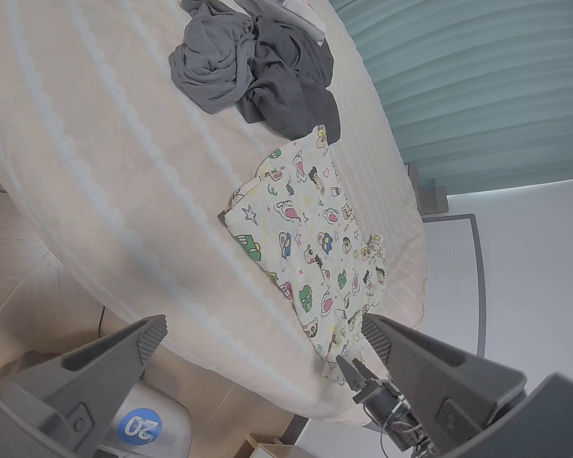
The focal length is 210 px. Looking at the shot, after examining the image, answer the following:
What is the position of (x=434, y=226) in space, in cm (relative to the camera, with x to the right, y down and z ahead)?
(116.1, -0.2, 147.5)

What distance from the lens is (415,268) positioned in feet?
2.973

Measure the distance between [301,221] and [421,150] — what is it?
1695 mm

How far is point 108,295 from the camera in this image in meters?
0.188

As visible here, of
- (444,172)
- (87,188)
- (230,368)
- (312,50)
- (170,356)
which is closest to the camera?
(87,188)

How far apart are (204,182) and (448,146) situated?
188.5 centimetres

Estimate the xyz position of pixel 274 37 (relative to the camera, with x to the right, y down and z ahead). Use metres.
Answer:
(-0.011, -0.300, 0.254)

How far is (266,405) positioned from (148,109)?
1.234 m

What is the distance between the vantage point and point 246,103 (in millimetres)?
279

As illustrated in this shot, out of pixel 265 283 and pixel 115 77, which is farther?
pixel 265 283

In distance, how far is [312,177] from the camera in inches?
16.58

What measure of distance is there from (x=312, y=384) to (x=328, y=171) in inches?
18.73

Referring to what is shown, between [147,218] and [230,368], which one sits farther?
[230,368]

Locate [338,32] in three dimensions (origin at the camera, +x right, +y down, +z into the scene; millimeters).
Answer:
(279, -927, 753)

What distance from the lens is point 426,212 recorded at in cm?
156.7

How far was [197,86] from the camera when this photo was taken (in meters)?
0.212

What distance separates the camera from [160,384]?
0.534m

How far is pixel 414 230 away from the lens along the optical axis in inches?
40.64

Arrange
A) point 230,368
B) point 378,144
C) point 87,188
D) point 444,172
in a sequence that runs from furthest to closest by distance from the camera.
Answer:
point 444,172, point 378,144, point 230,368, point 87,188

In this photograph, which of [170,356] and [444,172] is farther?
[444,172]

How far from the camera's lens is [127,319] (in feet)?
0.717

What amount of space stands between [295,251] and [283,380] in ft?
0.811

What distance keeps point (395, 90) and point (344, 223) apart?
1389 millimetres
